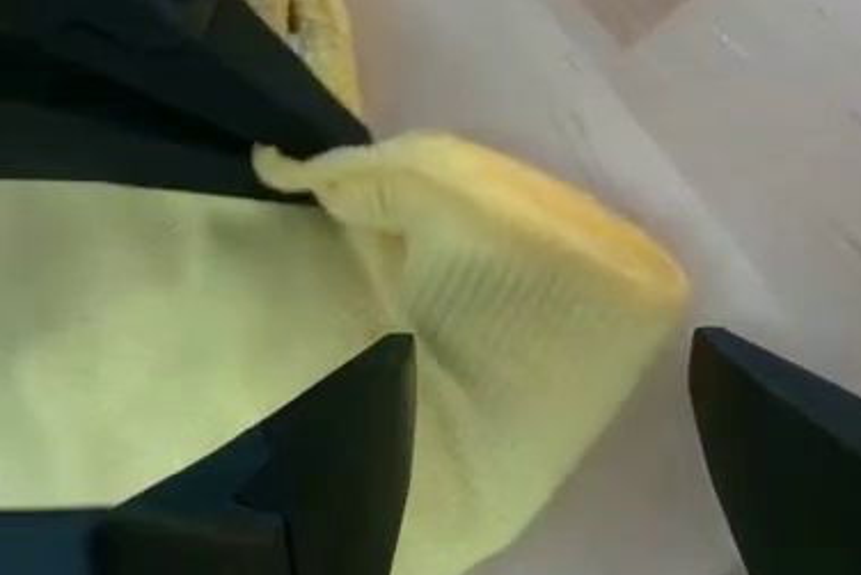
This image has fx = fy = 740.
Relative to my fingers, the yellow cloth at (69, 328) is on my left.
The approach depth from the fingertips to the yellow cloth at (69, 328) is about 4.1 cm.
